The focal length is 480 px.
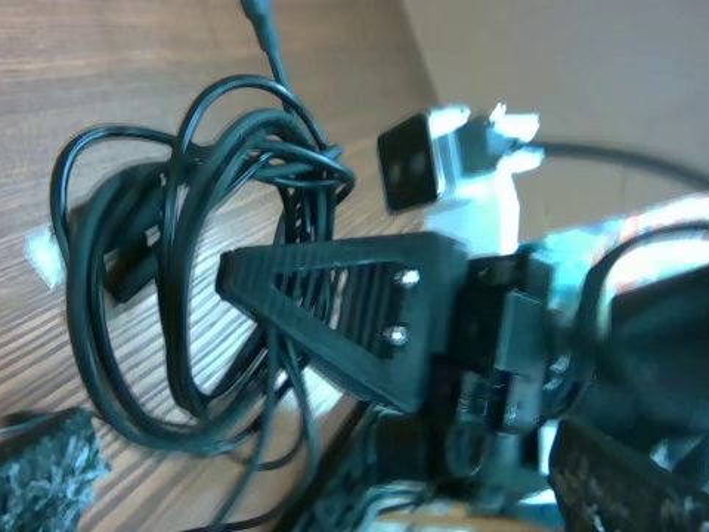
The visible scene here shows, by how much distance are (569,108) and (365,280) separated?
70.1cm

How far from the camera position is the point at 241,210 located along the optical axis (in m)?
0.40

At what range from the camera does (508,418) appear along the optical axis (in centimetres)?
15.9

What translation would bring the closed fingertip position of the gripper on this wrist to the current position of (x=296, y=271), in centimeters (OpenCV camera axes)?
(-1.4, -3.2, 6.8)

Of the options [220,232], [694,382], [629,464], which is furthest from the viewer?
[220,232]

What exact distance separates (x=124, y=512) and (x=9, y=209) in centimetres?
18.7

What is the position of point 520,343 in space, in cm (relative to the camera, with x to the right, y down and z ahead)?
(5.6, 2.6, 16.6)

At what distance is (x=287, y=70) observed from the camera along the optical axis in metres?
0.49

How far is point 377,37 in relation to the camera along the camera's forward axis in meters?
0.67

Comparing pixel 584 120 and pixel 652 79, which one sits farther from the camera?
pixel 584 120

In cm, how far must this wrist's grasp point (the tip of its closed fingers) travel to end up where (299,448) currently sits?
32.5

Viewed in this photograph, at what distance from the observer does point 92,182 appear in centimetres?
29.7

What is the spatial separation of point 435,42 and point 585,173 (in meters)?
0.32

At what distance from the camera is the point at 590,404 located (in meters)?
0.21

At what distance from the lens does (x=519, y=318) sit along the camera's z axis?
166 millimetres

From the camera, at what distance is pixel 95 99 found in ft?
1.01

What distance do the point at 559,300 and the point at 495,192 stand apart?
5.3cm

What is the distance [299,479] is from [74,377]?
8.10 inches

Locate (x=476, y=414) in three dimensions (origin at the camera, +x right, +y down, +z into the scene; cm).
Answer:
(4.0, 4.9, 16.1)

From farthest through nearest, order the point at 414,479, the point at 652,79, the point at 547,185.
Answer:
the point at 547,185 > the point at 652,79 > the point at 414,479

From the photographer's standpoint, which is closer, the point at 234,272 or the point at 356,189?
the point at 234,272

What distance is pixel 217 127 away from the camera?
395 mm

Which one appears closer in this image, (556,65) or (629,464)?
(629,464)

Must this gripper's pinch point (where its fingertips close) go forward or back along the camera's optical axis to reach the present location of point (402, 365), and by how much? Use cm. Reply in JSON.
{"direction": "forward", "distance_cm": 7.1}

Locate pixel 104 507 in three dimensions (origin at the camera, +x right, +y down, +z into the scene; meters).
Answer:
(-0.144, 0.139, 0.265)

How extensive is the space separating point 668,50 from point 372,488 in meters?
0.68

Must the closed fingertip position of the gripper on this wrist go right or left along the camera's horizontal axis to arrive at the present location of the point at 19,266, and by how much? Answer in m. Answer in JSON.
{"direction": "left", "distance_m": 0.178}
